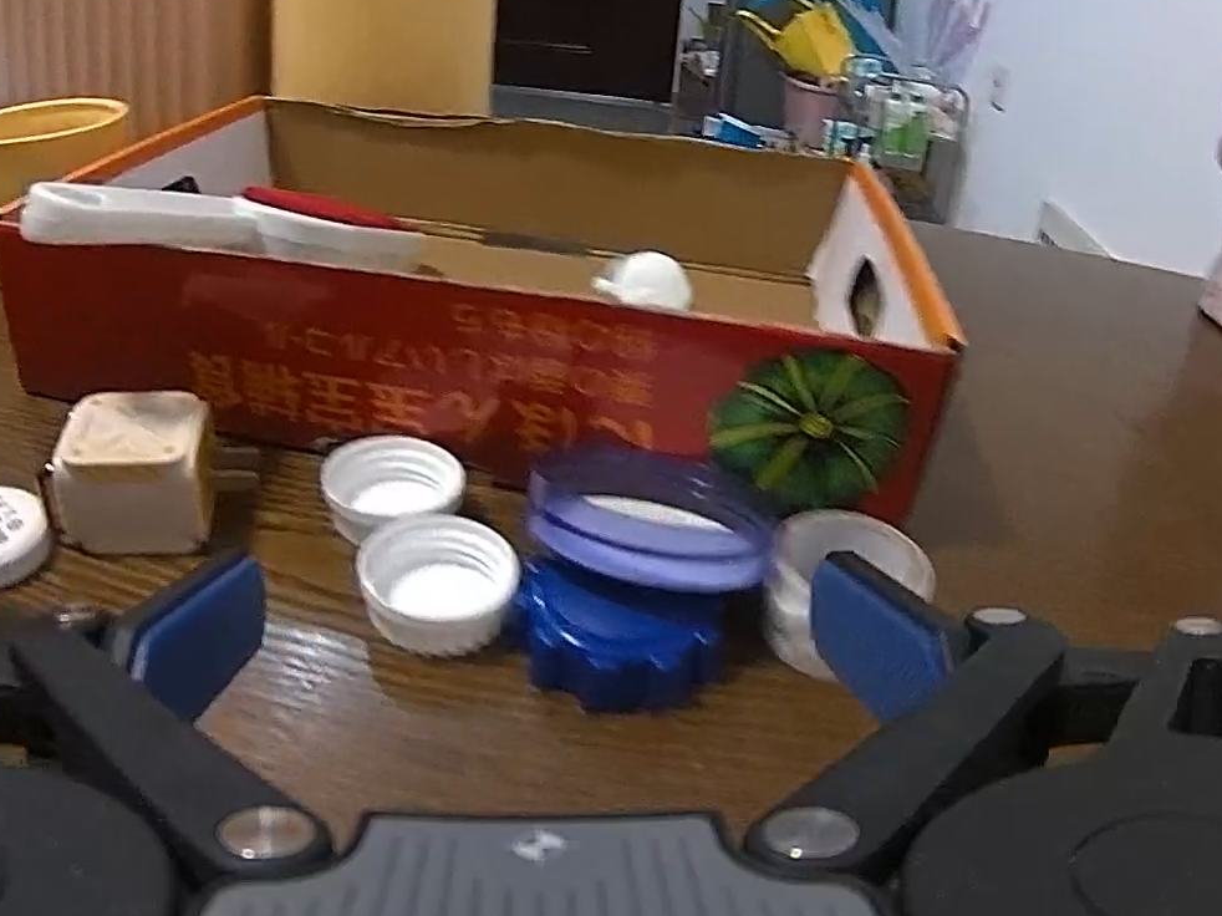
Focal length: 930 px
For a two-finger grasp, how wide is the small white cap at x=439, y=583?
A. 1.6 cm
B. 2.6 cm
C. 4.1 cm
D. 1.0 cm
C. 4.1 cm
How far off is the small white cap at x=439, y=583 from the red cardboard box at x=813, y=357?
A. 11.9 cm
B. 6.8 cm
A. 11.9 cm
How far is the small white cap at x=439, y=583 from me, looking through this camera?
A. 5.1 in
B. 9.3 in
B. 9.3 in
